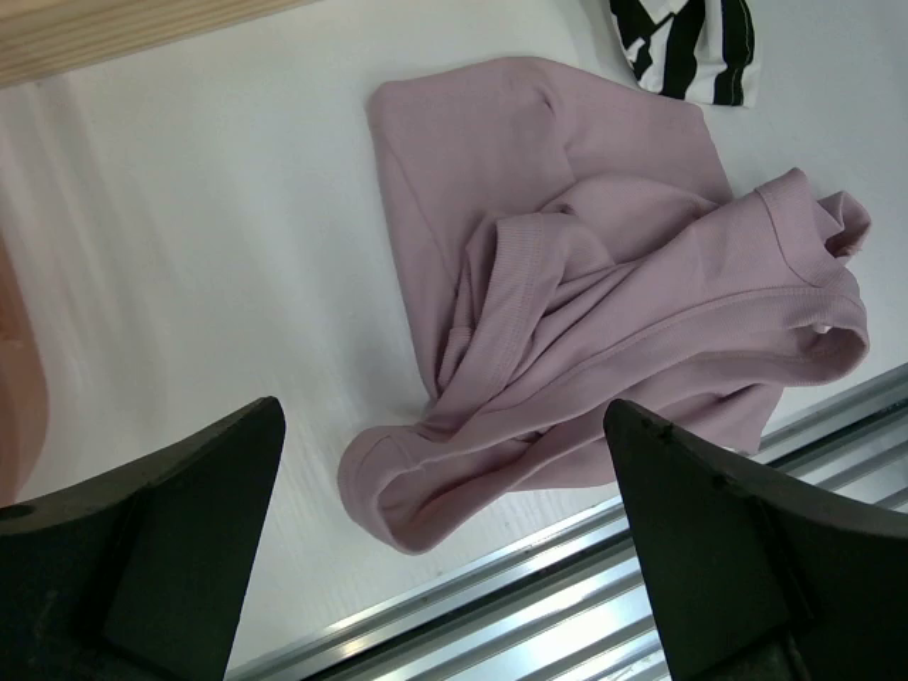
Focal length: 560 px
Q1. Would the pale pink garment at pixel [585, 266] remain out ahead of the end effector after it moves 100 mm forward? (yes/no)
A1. Yes.

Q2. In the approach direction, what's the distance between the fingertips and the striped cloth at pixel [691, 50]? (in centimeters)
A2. About 28.6 cm, forward only.

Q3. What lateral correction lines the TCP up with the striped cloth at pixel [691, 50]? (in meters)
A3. Something like 0.149 m to the right.

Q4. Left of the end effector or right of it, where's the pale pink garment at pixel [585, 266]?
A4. Easy: right.

